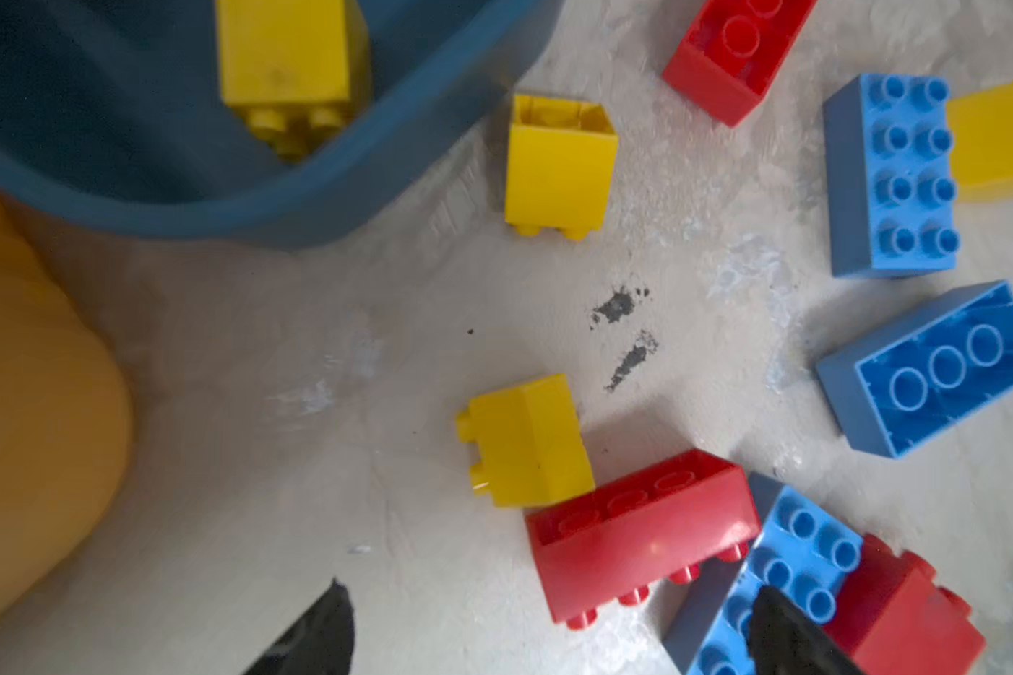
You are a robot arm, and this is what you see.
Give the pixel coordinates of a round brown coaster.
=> I don't see any round brown coaster in this image.
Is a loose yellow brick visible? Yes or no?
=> yes
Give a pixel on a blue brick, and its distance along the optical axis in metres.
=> (797,556), 0.152 m
